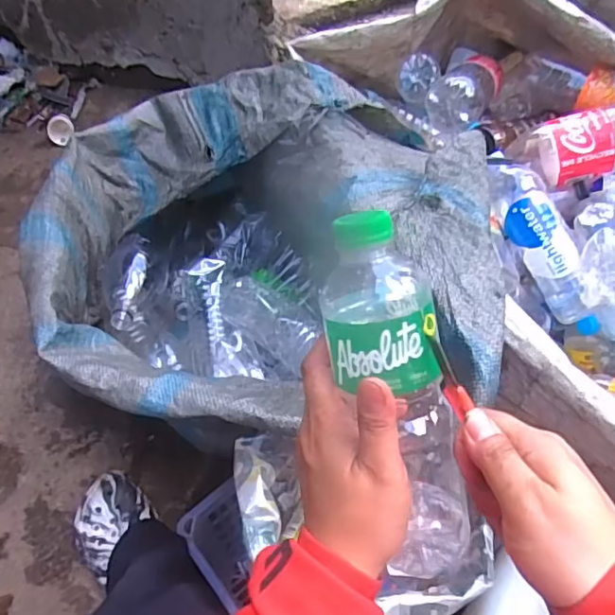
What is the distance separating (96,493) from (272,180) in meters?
0.498

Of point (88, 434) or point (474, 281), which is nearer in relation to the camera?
point (474, 281)

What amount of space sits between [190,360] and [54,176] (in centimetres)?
32.5

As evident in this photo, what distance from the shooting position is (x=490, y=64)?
3.171 feet

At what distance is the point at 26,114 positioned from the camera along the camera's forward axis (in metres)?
1.741

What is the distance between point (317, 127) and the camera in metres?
0.732

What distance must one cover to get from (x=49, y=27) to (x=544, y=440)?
1.878 meters

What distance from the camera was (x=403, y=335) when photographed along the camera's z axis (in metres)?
0.274

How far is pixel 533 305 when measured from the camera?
87.9 centimetres

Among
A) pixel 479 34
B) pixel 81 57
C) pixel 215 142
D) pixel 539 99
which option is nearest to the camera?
pixel 215 142

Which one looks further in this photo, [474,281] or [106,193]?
[106,193]

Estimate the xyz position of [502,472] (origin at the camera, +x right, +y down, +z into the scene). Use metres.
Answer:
(0.090, 0.076, 0.253)

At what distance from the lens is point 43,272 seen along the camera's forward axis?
64.3cm

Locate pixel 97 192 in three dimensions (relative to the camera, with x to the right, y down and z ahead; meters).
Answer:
(-0.334, -0.183, 0.876)

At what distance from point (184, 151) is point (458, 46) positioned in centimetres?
59.0

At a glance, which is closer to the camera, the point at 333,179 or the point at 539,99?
the point at 333,179

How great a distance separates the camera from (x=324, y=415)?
0.982ft

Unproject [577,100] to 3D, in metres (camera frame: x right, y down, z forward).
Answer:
(0.443, -0.339, 0.902)

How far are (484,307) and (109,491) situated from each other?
0.550 m

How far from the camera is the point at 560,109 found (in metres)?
0.933

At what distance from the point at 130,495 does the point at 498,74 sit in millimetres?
911

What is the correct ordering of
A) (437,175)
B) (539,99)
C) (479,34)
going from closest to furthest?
(437,175) → (539,99) → (479,34)

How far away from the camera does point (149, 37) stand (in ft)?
5.179
